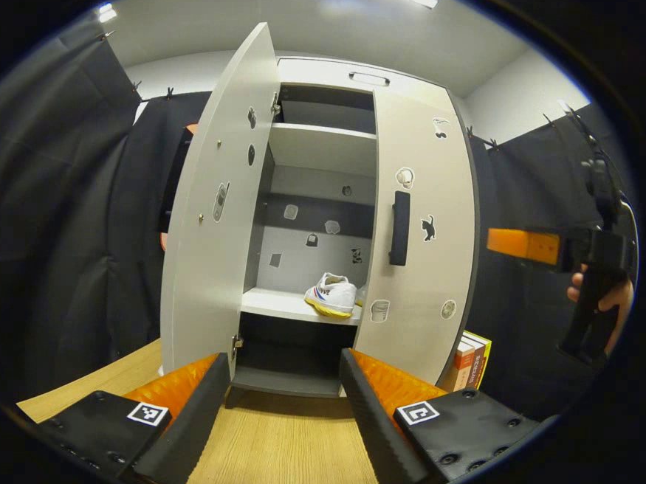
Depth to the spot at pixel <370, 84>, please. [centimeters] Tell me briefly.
Looks like 47.8 cm.
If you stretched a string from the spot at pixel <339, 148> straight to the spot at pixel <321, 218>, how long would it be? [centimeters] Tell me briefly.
Close to 24.3 cm.
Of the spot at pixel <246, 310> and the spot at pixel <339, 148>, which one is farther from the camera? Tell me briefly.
The spot at pixel <339, 148>.
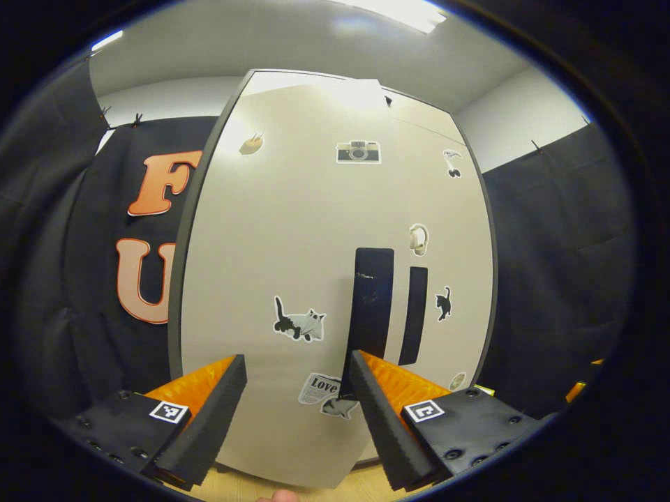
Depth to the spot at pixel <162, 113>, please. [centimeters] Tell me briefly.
Looks like 65.3 cm.
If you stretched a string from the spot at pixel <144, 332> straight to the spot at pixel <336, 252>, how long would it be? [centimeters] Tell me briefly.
Close to 71.5 cm.
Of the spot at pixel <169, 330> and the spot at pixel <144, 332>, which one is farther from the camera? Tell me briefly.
The spot at pixel <144, 332>.
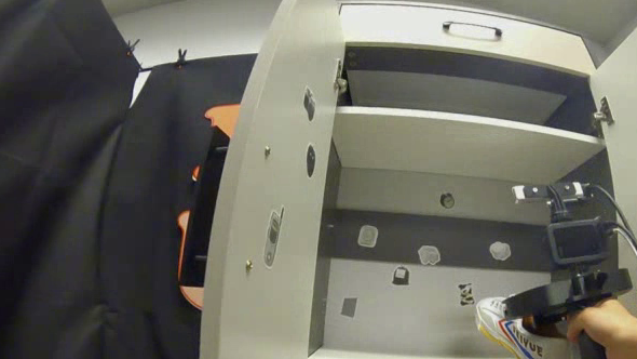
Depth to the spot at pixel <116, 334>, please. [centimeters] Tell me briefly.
Looks like 73.9 cm.
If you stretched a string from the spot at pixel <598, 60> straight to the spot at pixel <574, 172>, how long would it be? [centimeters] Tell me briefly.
Close to 27.6 cm.
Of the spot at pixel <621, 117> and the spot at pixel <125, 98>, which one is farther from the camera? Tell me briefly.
The spot at pixel <125, 98>.
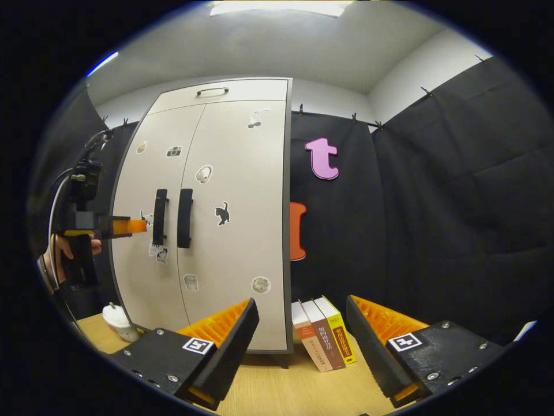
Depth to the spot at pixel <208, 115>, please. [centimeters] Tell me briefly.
Looks like 47.1 cm.
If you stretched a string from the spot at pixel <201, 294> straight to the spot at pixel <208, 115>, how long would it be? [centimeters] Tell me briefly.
Close to 55.8 cm.
